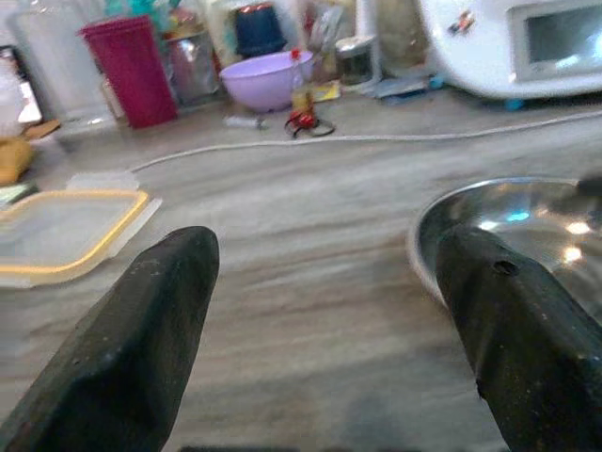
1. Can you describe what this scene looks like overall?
It shows a cluttered countertop with a streaky grey, wood-like surface, seen between two dark gripper fingers. A shiny metal bowl or pan sits on the right and a clear plastic lid with a yellow-orange rim lies on the left. Along the back are cups, containers, a small purple bowl and part of a white appliance, with a thin pale cable running across the surface.
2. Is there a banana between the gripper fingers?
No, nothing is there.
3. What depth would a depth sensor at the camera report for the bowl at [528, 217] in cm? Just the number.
23.8
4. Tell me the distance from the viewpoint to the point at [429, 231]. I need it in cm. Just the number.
22.5
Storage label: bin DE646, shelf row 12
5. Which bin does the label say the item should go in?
The label says it should go in bin DE646.
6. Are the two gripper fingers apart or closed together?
Apart
